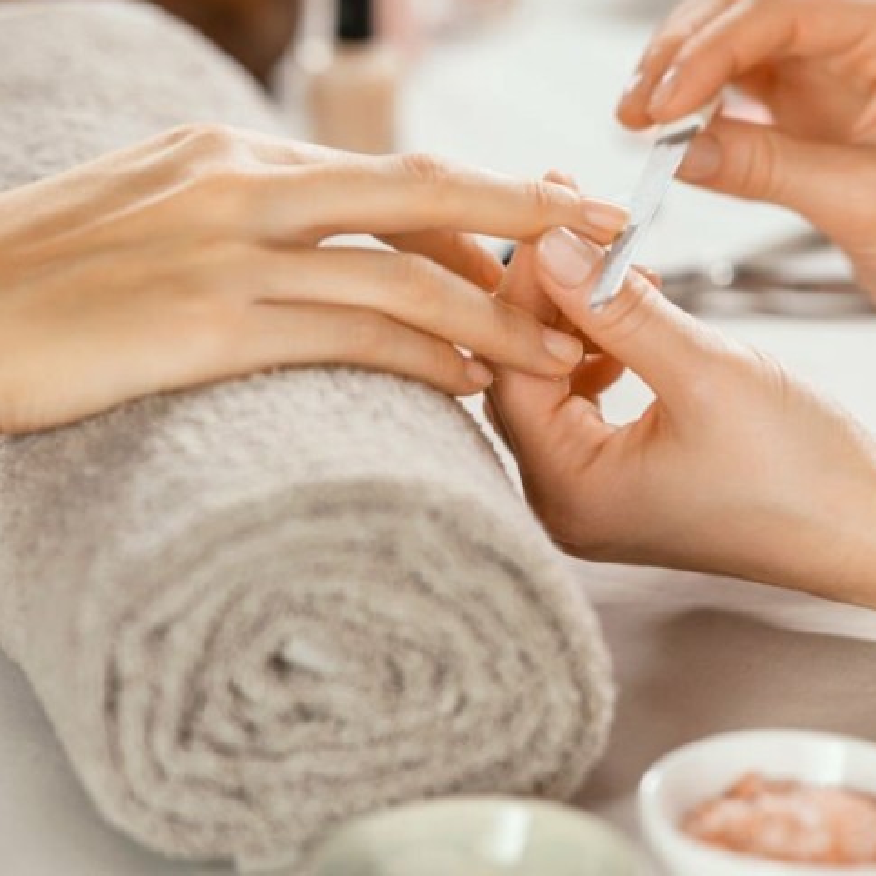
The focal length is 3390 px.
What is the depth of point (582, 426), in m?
0.895
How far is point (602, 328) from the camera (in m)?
0.875
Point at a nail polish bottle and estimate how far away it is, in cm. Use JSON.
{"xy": [357, 62], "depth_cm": 122.7}
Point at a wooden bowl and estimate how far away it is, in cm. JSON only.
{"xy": [206, 8], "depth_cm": 126.3}
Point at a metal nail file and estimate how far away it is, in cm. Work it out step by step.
Location: (649, 199)
Edges: (595, 306), (709, 104)
Apparent span = √((709 − 595)² + (306 − 104)²) = 232 px
Real span ≈ 6.4 cm
Depth = focal length × real span ÷ apparent span = 3390 × 6.4 ÷ 232 = 93.5 cm
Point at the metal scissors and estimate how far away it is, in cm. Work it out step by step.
Location: (775, 282)
Edges: (662, 286), (856, 282)
Apparent span = √((856 − 662)² + (286 − 282)²) = 194 px
Real span ≈ 6.3 cm
Depth = focal length × real span ÷ apparent span = 3390 × 6.3 ÷ 194 = 110.1 cm
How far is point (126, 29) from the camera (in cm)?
104.4
